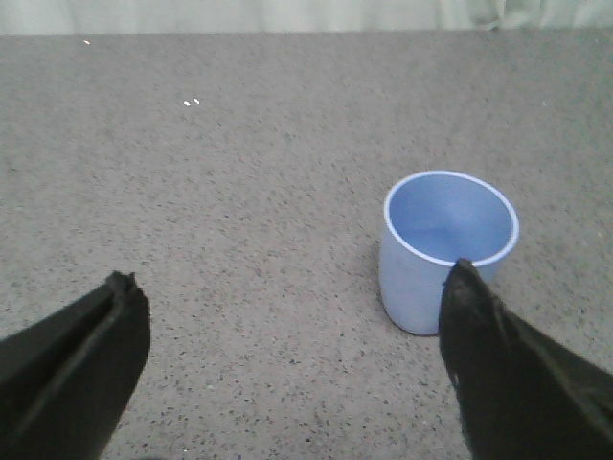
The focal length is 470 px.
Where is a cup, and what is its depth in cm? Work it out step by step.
Pixel: (445, 216)
Endpoints: (381, 293), (489, 185)
Span in pixels = √((489 - 381)² + (293 - 185)²) = 153 px
Physical span ≈ 10.4 cm
Depth = focal length · physical span / span in pixels = 470 · 10.4 / 153 = 31.9 cm
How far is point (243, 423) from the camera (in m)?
0.304
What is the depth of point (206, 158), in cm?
48.7
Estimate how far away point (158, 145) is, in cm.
50.2
